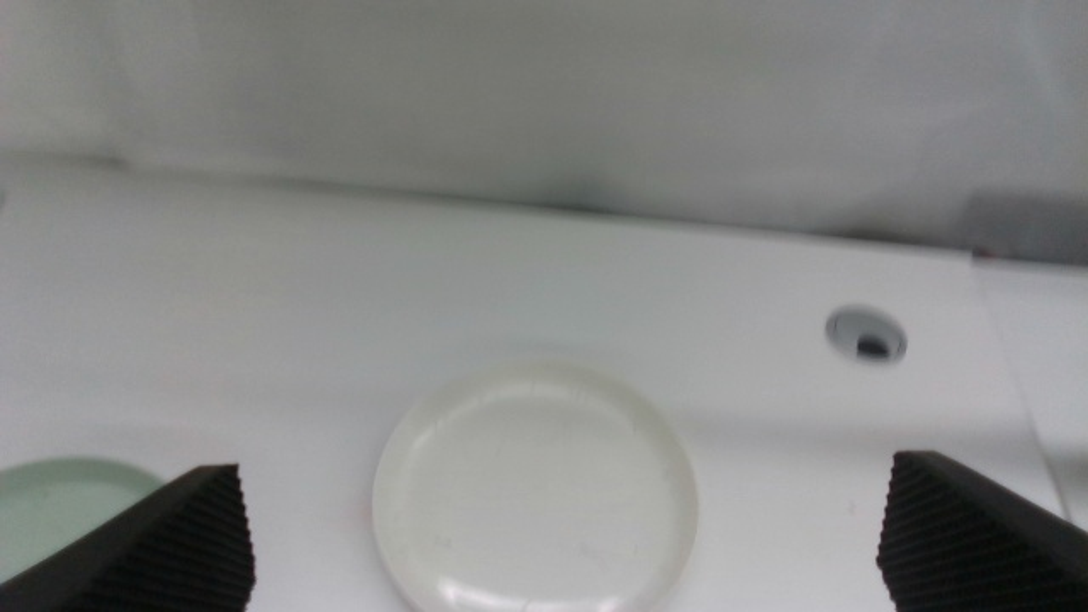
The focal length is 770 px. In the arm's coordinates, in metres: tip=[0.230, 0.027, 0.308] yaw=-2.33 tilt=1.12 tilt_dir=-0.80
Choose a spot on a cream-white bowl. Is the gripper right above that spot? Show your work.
Cream-white bowl: at (536, 485)
Where the gripper would land: below the picture
Error right in the picture ~ 0.012 m
Error up in the picture ~ 0.179 m
Picture right, in the arm's axes = (cos(yaw), sin(yaw)) = (cos(-2.33), sin(-2.33)) = (-0.688, -0.725)
Picture up, in the arm's axes = (-sin(yaw), cos(yaw)) = (0.725, -0.688)
Move = error right * picture right + error up * picture up = 0.012 * (-0.688, -0.725) + 0.179 * (0.725, -0.688) = (0.122, -0.132) m
New position = tip + move = (0.230, 0.027) + (0.122, -0.132) = (0.352, -0.105) m
Length of the move = sqrt(0.122**2 + (-0.132)**2) = 0.180 m
Lined up (within 0.02 m)? 0.180 >= 0.02, so no
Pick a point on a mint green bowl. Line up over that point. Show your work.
Mint green bowl: at (70, 493)
Where the gripper would land: below the picture
Error right in the picture ~ -0.250 m
Error up in the picture ~ 0.164 m
Picture right, in the arm's axes = (cos(yaw), sin(yaw)) = (cos(-2.33), sin(-2.33)) = (-0.688, -0.725)
Picture up, in the arm's axes = (-sin(yaw), cos(yaw)) = (0.725, -0.688)
Move = error right * picture right + error up * picture up = -0.250 * (-0.688, -0.725) + 0.164 * (0.725, -0.688) = (0.291, 0.068) m
New position = tip + move = (0.230, 0.027) + (0.291, 0.068) = (0.521, 0.095) m
Length of the move = sqrt(0.291**2 + 0.068**2) = 0.299 m
Lined up before moving (within 0.02 m)? 0.299 >= 0.02, so no
